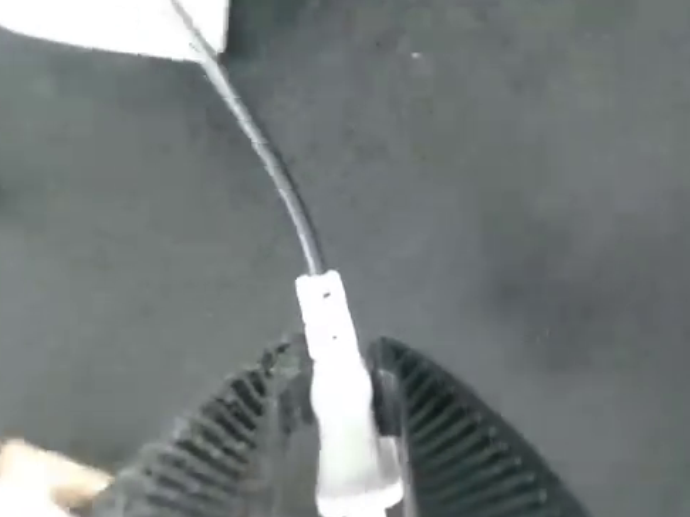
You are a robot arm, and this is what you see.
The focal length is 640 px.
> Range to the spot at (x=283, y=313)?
I'd say 19.4 cm.
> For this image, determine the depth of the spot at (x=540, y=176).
Maybe 17.6 cm.
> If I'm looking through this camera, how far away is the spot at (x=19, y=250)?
Its depth is about 19.0 cm.
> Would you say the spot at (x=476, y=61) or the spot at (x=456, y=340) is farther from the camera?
The spot at (x=456, y=340) is more distant.
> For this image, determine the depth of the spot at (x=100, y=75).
Roughly 17.1 cm from the viewpoint.
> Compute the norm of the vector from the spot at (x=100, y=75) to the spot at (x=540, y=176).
Looks like 11.9 cm.
